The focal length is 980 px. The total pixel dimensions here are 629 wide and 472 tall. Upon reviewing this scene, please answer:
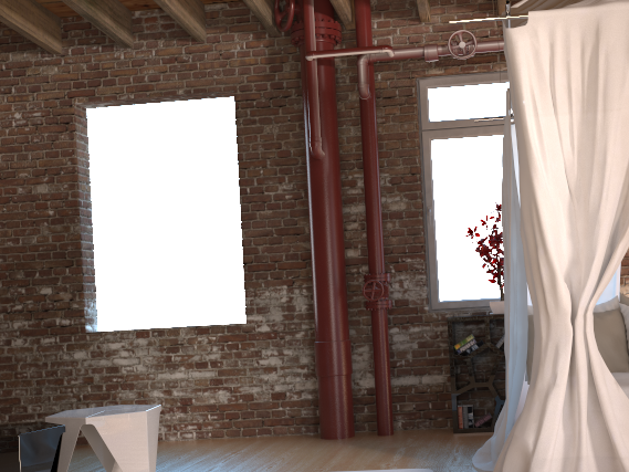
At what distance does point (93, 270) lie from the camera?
26.6 feet

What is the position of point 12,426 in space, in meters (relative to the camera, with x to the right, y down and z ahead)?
(-1.47, 0.94, 4.94)

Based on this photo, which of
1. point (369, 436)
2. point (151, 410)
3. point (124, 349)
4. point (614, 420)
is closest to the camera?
point (614, 420)

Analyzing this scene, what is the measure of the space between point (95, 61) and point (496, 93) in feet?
10.4

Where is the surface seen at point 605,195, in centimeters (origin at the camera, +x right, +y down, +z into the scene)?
(112, -16, 370)

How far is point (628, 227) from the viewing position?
12.1 feet

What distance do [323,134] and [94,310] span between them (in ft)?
7.87

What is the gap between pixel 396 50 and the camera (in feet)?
23.3

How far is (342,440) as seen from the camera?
7.03 meters

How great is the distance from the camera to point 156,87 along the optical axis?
7.87m

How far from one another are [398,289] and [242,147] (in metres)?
1.64

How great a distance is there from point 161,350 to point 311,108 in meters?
2.24

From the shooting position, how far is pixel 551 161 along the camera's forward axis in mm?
3788

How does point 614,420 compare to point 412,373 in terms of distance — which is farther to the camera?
point 412,373

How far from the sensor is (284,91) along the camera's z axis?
766 cm

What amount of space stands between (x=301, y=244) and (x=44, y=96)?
238 cm

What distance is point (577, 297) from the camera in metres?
3.77

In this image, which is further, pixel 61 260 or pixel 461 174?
pixel 61 260

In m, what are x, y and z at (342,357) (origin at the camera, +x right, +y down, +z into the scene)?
(0.21, 0.89, 7.15)

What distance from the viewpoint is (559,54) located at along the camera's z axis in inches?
149

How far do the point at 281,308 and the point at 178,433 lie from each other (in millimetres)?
1267

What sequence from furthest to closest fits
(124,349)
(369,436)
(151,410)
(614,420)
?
1. (124,349)
2. (369,436)
3. (151,410)
4. (614,420)

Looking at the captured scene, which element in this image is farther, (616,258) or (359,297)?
(359,297)
